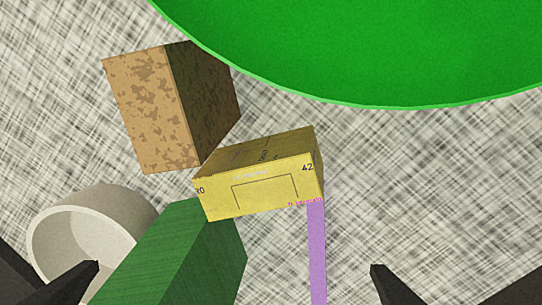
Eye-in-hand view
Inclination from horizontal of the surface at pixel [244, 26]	65°
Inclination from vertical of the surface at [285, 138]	0°
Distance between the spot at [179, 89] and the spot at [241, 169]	0.062 m
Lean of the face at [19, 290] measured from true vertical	90°
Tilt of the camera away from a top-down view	23°
